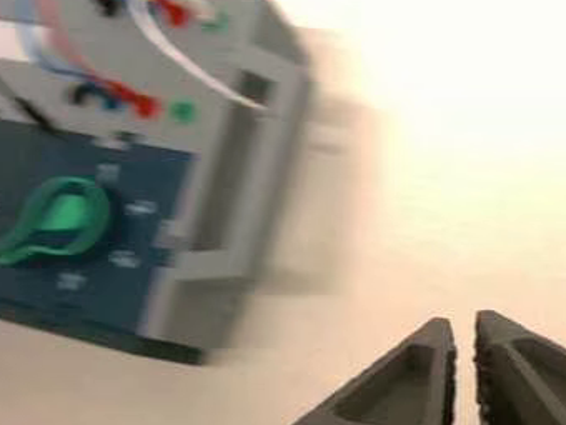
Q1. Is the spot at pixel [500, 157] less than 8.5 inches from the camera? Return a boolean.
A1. false

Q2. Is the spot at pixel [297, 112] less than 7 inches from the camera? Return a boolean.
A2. false

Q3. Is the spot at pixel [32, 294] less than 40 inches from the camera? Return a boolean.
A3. true

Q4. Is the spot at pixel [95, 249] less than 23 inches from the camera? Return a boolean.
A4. true

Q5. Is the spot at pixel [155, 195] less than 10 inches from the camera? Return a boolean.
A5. false

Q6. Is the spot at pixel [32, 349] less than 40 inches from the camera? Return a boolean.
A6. true

